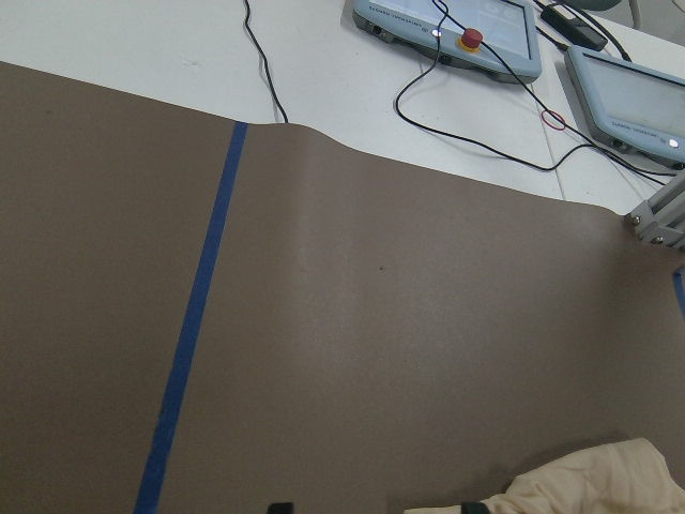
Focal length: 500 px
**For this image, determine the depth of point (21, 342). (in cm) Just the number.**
26.5

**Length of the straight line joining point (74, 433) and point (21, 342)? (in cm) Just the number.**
5.9

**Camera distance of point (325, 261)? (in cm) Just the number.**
35.1

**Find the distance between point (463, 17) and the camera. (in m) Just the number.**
0.780

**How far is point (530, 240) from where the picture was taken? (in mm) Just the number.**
423

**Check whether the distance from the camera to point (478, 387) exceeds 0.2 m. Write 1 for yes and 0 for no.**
1

